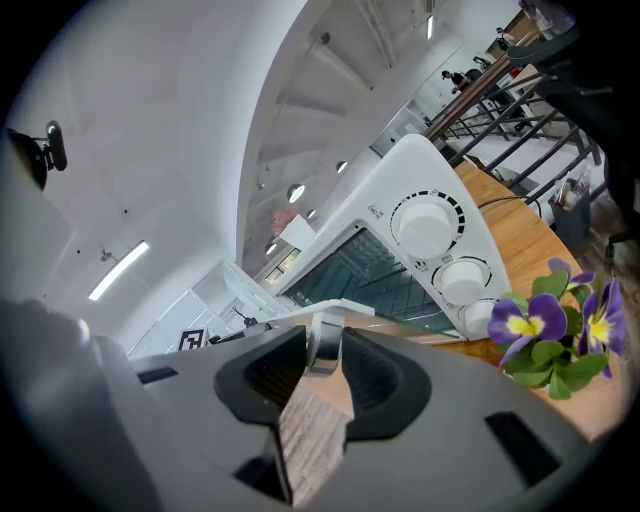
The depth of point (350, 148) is 14.9 feet.
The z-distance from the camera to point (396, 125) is 12.2 feet.
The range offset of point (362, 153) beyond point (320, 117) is 5.8 feet.
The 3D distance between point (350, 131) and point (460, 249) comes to 18.4 feet.
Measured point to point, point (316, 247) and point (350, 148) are 18.8 feet apart.
